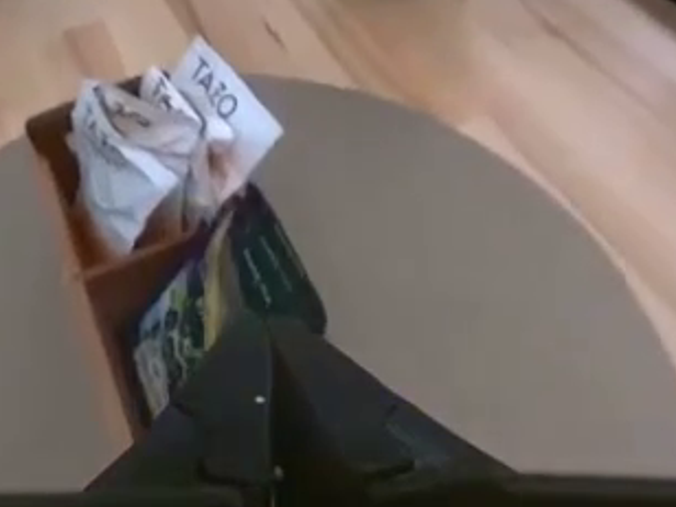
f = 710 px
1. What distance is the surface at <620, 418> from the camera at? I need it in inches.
11.5 inches
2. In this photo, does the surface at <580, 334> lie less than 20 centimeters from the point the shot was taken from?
No
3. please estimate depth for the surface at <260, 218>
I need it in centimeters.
25.5 centimeters
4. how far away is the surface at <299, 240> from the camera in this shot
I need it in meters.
0.342 meters
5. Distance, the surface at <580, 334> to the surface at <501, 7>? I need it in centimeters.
21.7 centimeters
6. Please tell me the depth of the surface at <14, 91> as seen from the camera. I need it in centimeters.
41.3 centimeters
